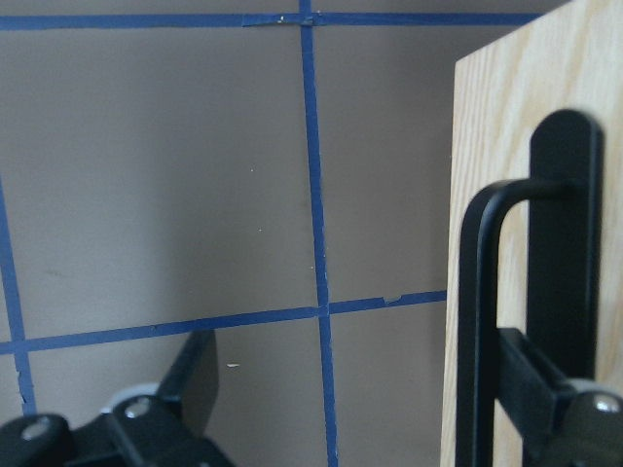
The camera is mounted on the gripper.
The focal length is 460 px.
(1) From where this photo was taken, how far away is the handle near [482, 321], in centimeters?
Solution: About 13.6 centimeters.
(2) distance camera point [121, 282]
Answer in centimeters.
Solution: About 35.3 centimeters.
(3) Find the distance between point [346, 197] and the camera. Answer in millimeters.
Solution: About 376 millimeters.
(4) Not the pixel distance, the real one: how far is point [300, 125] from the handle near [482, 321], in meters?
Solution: About 0.260 meters.
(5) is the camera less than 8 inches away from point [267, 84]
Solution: No.
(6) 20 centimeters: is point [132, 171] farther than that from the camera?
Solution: Yes.
